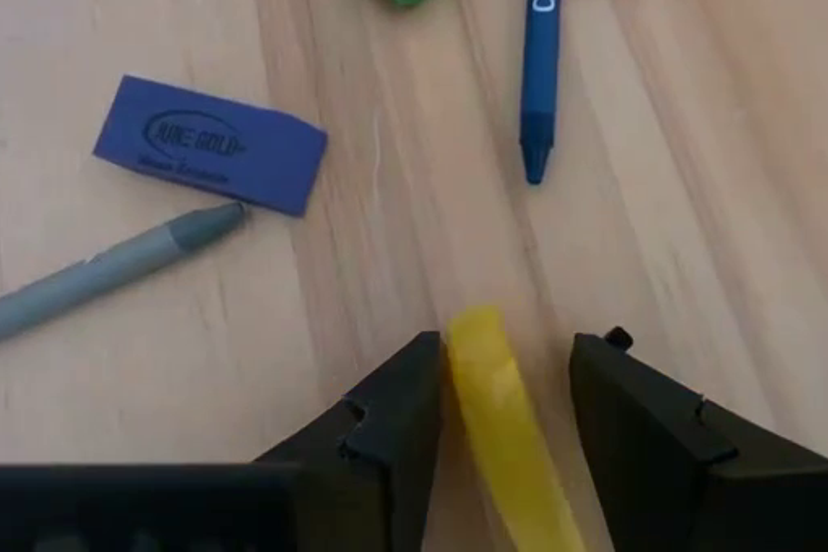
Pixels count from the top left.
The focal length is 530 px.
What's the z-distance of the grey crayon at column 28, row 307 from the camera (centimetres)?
It's 12 centimetres away.
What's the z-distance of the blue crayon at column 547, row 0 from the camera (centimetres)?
It's 12 centimetres away.
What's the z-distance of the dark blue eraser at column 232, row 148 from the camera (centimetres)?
It's 12 centimetres away.
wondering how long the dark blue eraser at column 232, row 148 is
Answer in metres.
It's 0.05 metres long.
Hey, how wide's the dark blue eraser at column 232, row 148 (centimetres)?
The dark blue eraser at column 232, row 148: about 2 centimetres.
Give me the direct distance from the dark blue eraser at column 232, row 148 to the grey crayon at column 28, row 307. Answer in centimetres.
Straight line: 6 centimetres.
